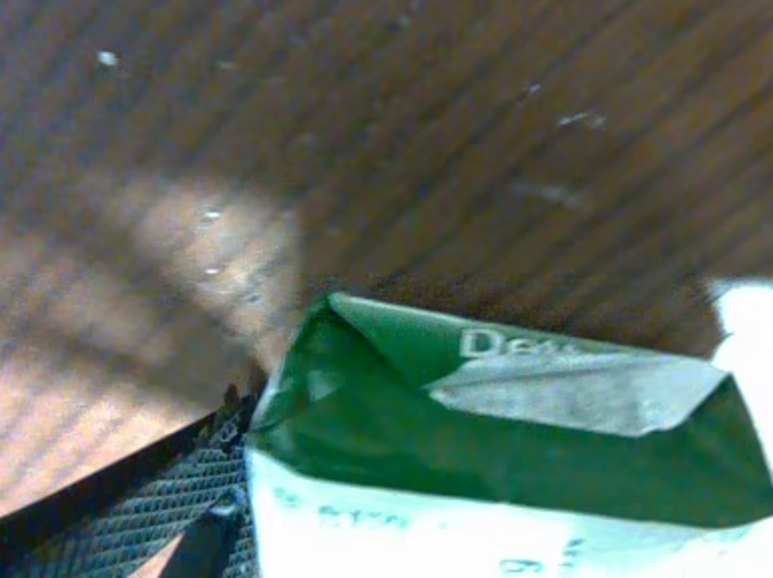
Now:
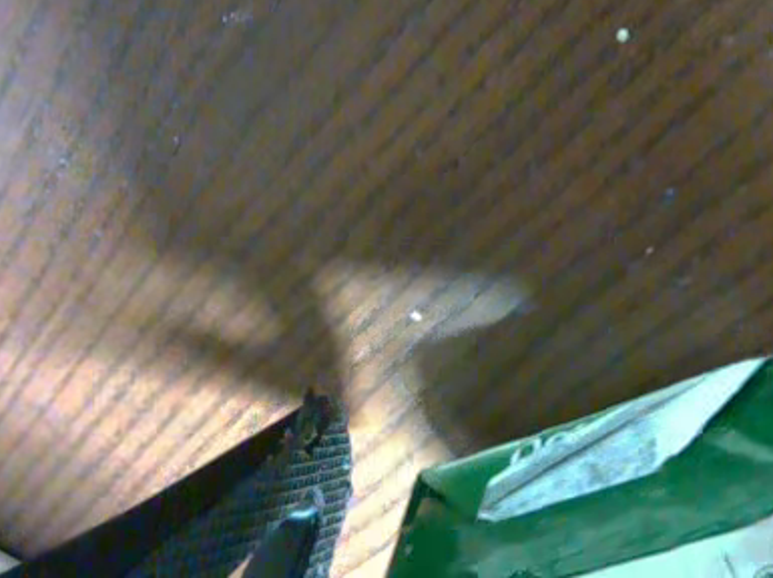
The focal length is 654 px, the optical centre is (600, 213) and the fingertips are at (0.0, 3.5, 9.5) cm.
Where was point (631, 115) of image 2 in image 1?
[147, 137]
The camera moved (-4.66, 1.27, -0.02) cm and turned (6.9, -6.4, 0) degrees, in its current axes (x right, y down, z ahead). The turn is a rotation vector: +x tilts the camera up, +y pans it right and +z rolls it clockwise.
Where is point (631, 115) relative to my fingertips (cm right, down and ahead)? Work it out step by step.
In image 1: (147, 137)
Lens distortion: small
Corrected for the turn = (147, 137) rotated by (-6.9, 6.4, 0) degrees = (250, 219)
Parallax in x = 250 − 631 = -381 px
Pixels from centre = 250 − 600 = -350 px
Depth = (focal length × move right − pixels from centre × move ahead) / parallax = (654 × (-4.66) − (-350) × (-0.02)) / (-381) = (-3047.64 − 7) / (-381) = -3054.64 / (-381) = 8.0 cm
Right of the camera = (x − centre x) × depth / focal length = (631 − 600) × 8.0 / 654 = 0.4 cm
Down from the camera = (y − centre y) × depth / focal length = (115 − 213) × 8.0 / 654 = -1.2 cm
Offset = (right, down, depth) − fingertips = (0.4, -1.2, 8.0) − (0.0, 3.5, 9.5) = (0.4, -4.7, -1.5) cm
Between the fingers? no
